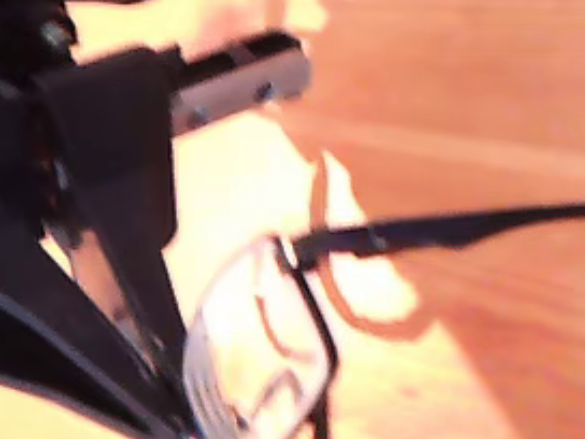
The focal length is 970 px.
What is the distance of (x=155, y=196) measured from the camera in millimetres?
207

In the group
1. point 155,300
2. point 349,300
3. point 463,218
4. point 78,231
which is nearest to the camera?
point 155,300

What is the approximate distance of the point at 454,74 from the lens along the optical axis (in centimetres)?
29.2

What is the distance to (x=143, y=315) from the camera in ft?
0.62

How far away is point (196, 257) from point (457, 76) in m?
0.12

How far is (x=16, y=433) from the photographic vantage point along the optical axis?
0.43 m

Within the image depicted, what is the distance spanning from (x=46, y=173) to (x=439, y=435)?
0.450 ft

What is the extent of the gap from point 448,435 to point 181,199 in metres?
0.15

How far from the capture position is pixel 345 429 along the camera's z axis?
0.995 ft

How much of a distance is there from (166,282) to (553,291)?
116 millimetres

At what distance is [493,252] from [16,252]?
139mm

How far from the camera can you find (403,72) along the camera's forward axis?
306 millimetres

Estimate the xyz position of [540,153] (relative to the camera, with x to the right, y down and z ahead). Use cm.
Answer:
(6.8, -1.8, 26.9)

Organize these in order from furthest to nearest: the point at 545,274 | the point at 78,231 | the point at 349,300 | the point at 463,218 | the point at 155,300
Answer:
the point at 349,300 > the point at 463,218 > the point at 545,274 > the point at 78,231 > the point at 155,300

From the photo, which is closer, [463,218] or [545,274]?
[545,274]

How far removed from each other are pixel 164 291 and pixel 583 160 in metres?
0.13

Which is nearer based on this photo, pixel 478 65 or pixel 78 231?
pixel 78 231

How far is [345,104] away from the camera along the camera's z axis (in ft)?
1.05

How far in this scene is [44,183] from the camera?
0.21 m

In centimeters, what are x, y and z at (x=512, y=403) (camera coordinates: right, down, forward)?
(6.1, 5.1, 26.4)

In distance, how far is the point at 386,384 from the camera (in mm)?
294

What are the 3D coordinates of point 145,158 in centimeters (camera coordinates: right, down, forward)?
(-3.1, -1.3, 21.1)

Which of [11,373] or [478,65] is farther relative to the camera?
[478,65]
